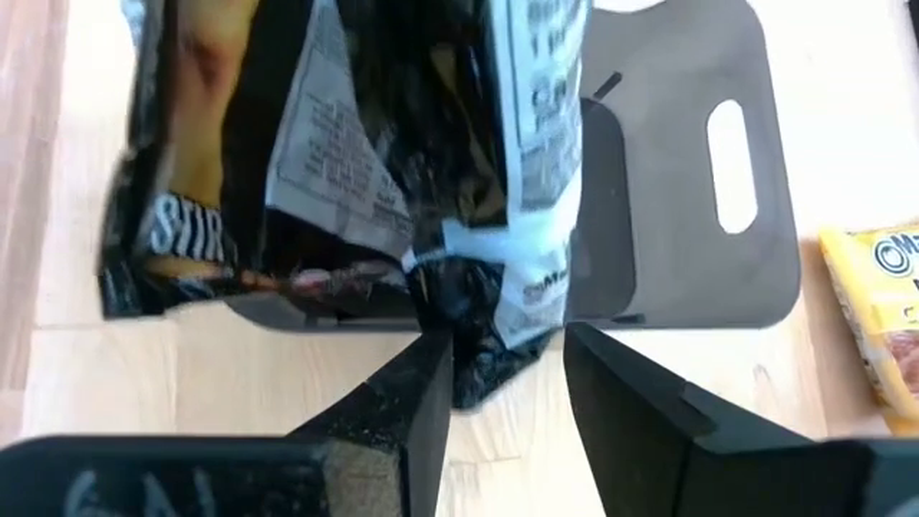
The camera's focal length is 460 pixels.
Prompt: fingertips to the yellow packet under 17 cm? Reply YES or NO.
Response: NO.

